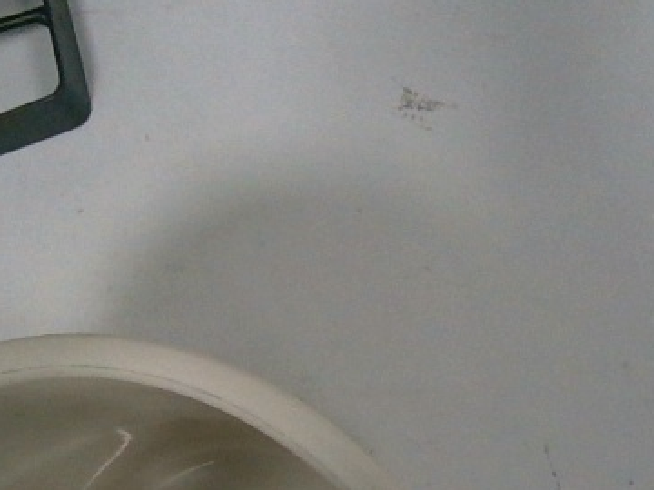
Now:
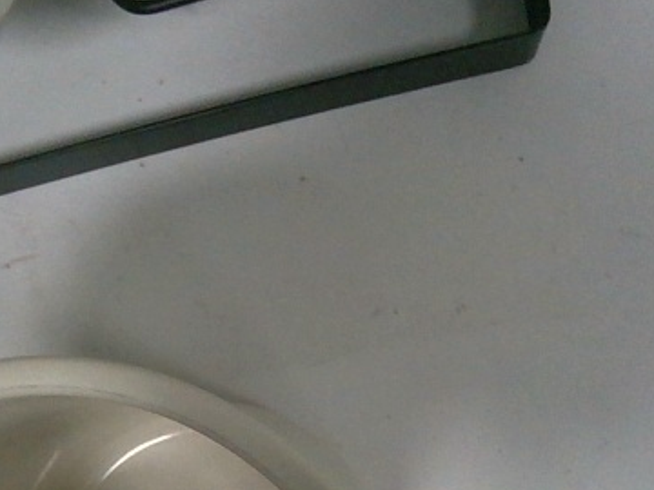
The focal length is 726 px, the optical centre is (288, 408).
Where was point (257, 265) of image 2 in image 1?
out of view
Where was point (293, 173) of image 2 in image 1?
out of view
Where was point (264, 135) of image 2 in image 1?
out of view
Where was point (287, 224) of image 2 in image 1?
out of view
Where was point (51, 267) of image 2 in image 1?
out of view
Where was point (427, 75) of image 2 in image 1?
out of view
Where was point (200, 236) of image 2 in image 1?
out of view
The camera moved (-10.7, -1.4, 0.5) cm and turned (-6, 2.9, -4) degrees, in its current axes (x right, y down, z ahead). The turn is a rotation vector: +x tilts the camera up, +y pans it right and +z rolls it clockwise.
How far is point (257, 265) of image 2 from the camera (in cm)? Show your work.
Match in image 1: out of view, so can't triangulate
Depth by eye ~ 17.0 cm
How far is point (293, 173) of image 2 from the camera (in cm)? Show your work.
Match in image 1: out of view, so can't triangulate
Depth by eye ~ 16.9 cm
